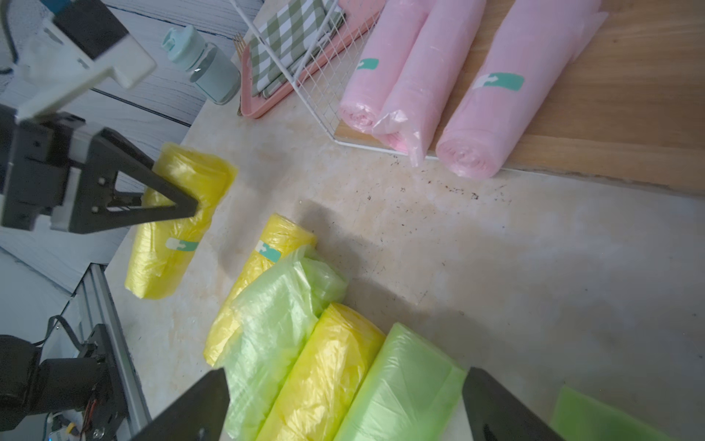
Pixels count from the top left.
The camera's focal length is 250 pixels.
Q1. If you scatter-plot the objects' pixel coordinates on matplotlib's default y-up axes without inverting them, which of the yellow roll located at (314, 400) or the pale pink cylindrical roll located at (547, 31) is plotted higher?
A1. The yellow roll

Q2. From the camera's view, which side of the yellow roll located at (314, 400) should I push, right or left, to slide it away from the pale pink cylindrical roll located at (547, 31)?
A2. Right

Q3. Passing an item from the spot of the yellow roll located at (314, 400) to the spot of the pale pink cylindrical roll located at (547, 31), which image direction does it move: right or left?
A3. Right

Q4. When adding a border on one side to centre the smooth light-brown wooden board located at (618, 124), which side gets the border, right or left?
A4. Right

